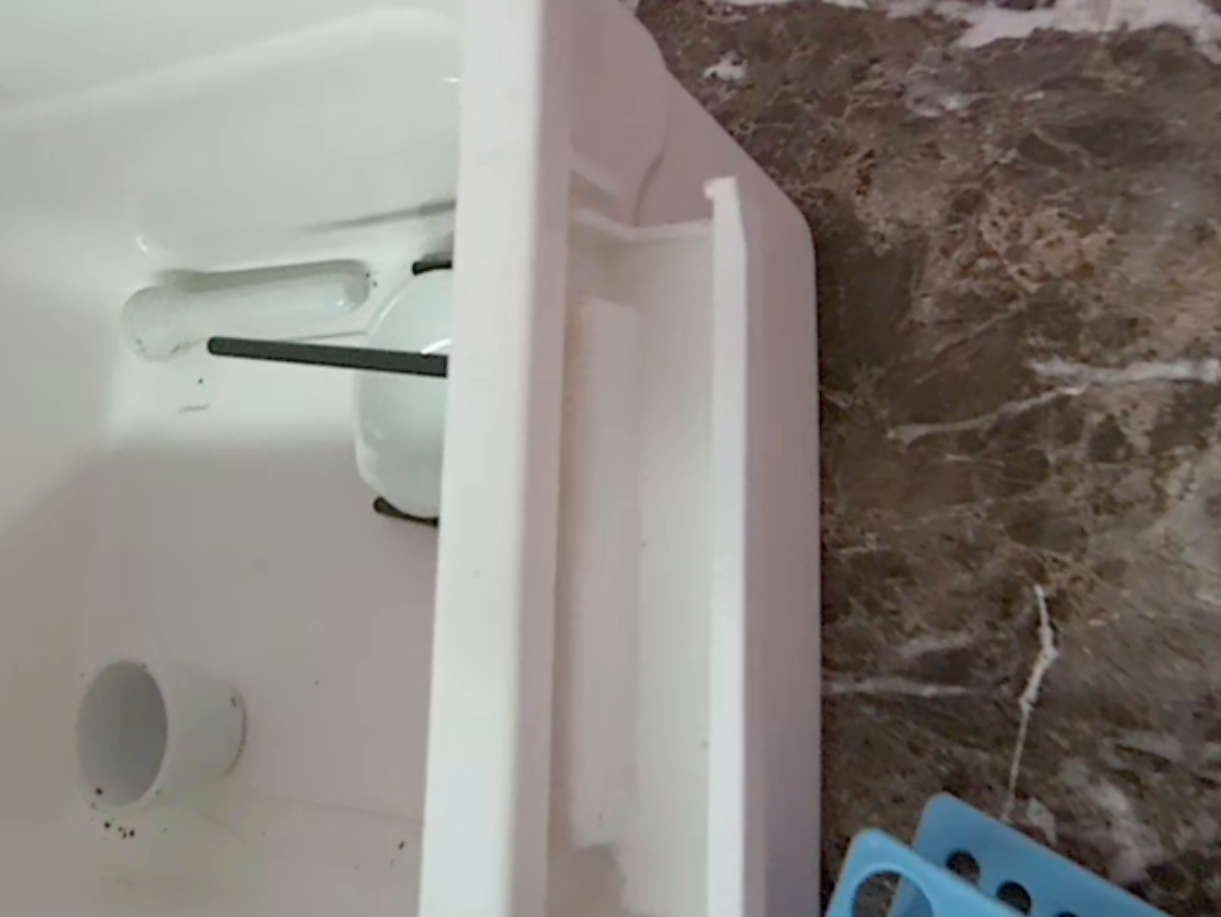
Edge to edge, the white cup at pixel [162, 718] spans 48 millimetres.
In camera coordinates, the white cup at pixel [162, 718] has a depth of 366 millimetres.
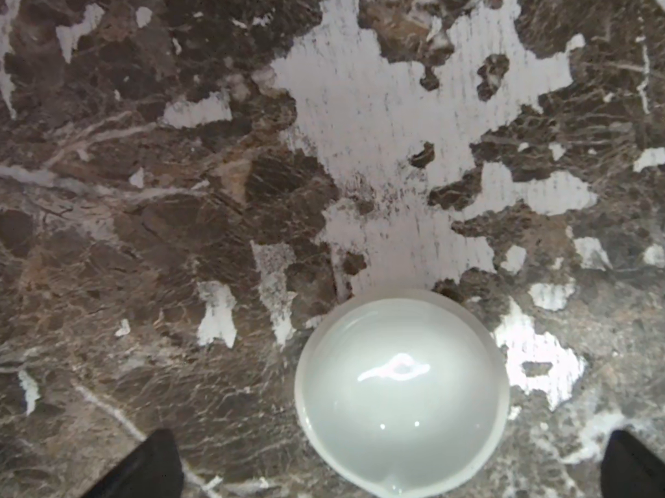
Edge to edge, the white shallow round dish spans 65 millimetres.
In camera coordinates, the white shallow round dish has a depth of 141 millimetres.
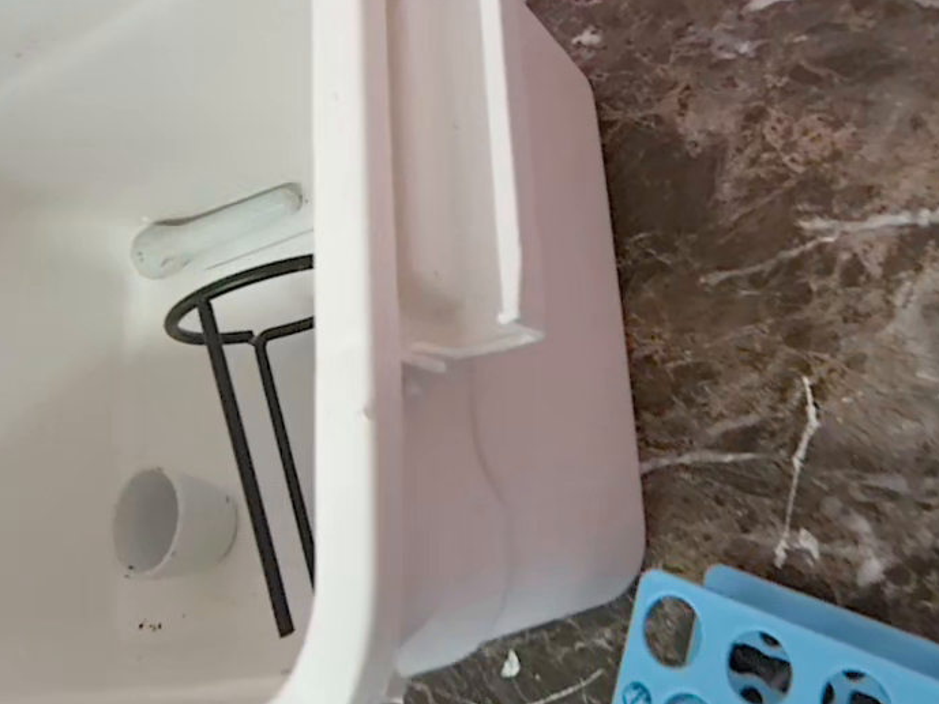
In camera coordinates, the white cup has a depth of 373 millimetres.
